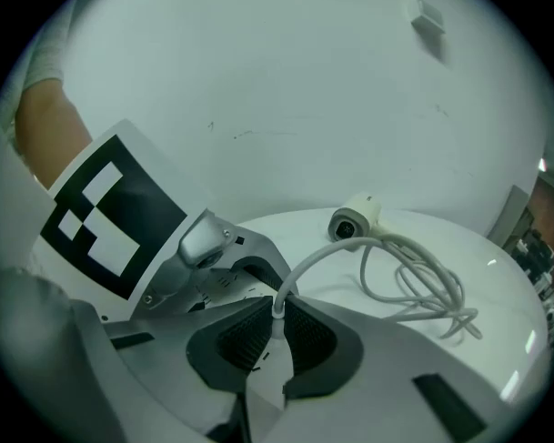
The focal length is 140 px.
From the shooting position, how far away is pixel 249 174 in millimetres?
331

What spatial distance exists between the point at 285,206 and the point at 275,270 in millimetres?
258

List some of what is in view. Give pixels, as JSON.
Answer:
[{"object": "white plug", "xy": [277, 329]}, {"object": "cord", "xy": [326, 253]}]

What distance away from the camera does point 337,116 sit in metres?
0.234

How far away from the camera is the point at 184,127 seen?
0.264m

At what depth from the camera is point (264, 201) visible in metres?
0.373

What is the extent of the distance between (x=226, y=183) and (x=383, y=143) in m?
0.404

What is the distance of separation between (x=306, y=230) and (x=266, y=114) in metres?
0.264

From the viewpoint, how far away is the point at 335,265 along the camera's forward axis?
21.0 centimetres

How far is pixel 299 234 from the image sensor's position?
10.93 inches

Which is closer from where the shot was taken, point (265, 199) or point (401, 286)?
point (401, 286)

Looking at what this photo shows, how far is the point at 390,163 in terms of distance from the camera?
0.271 m

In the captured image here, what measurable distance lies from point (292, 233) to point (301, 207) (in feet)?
0.381

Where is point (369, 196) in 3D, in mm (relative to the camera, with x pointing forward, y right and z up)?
(252, 194, 54)

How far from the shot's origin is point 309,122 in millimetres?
250

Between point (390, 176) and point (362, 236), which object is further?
point (390, 176)

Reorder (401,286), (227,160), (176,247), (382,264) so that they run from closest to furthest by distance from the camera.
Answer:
(176,247) < (401,286) < (382,264) < (227,160)

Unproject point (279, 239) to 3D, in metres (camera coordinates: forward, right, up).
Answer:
(0.268, 0.005, -0.036)
